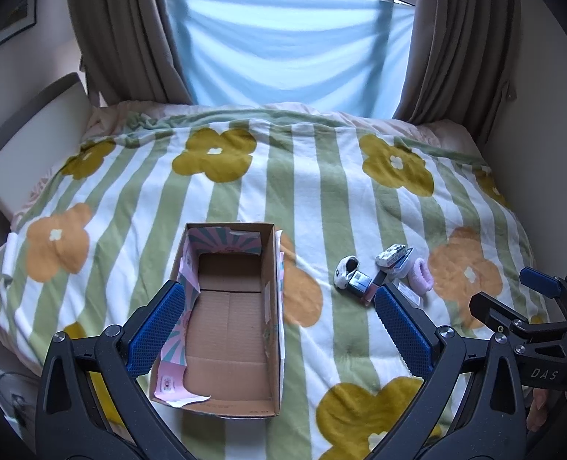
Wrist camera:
Determine the distance from the open cardboard box at pixel (229, 325) to the spot at (169, 119). Measure in mm. 826
Give me the direct distance from the spot at (107, 193) to the spot at (438, 367). Measure in mm. 780
Depth estimate for the spot at (99, 306), please. Measure in mm. 354
Estimate how far from the lens the open cardboard box at pixel (229, 325) is. Measure in mm. 390
Looking from the camera, how much further away is the spot at (189, 90) than the spot at (269, 313) (mm)? 494
depth from camera for the spot at (107, 193)
Measure in mm. 537
Give the depth of the spot at (356, 72) relative to the camera. Measure in mm. 863
